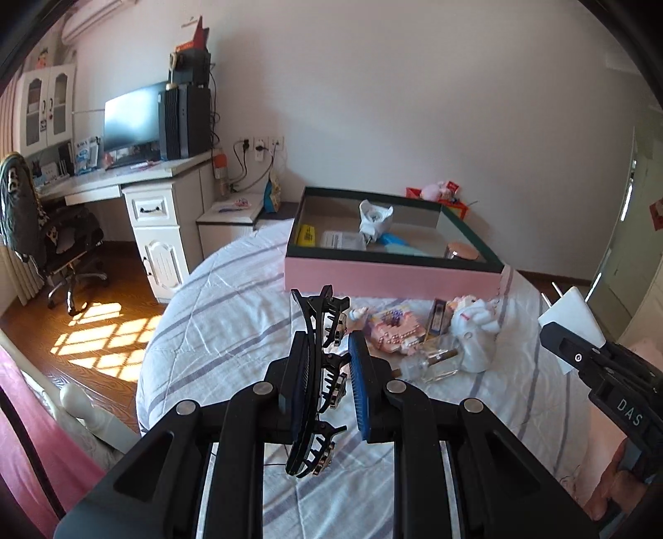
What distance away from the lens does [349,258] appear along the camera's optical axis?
26.7cm

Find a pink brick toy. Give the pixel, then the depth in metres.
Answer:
(394, 330), 0.223 metres

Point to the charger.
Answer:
(574, 319)

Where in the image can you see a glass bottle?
(431, 365)

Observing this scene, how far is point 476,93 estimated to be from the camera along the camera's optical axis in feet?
3.398

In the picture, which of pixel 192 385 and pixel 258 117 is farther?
pixel 258 117

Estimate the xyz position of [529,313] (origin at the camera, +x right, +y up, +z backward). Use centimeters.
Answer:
(28.9, -5.8, -27.6)

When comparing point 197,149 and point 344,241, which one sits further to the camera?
point 197,149

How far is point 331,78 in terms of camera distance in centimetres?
105.4

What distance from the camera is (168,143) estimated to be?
2.987 feet

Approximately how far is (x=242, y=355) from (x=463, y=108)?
1.625 metres

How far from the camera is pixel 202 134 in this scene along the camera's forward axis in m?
1.041

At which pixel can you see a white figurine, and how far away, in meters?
(477, 332), 0.202 meters

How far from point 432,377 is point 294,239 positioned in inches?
8.49

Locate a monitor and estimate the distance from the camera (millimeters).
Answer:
[133,120], 950 millimeters

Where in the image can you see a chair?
(50, 232)

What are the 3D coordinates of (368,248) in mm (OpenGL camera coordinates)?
(63, 37, -378)

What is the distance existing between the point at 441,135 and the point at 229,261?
1418 millimetres

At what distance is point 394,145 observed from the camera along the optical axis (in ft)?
4.124

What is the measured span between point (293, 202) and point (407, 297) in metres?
1.256

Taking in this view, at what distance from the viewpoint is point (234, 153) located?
125.5 centimetres

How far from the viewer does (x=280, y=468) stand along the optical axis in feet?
0.423
